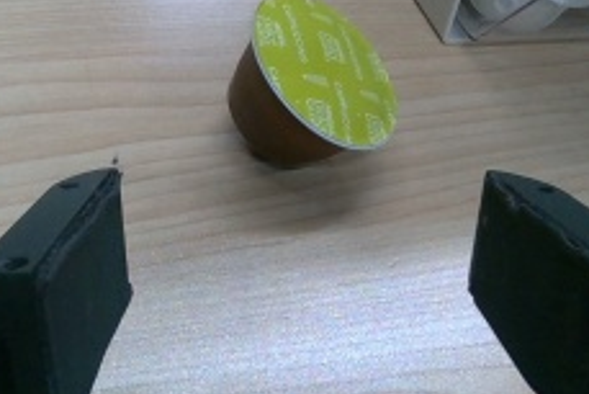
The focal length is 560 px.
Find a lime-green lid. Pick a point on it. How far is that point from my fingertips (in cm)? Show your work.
Where the fingertips would meet: pixel (314, 226), depth ≈ 11.2 cm
Lime-green lid: pixel (320, 63), depth ≈ 15.9 cm
Ahead = object depth − fingertip depth = 15.9 − 11.2 = 4.7 cm
Right of the fingertips ≈ 0.6 cm
Down from the fingertips ≈ -4.6 cm
Straight-line distance = √(ahead² + right² + down²) = √(4.7² + 0.6² + (-4.6)²) = 6.6 cm
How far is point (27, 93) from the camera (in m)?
0.182
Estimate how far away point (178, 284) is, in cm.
15.3
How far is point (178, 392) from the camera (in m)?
0.136
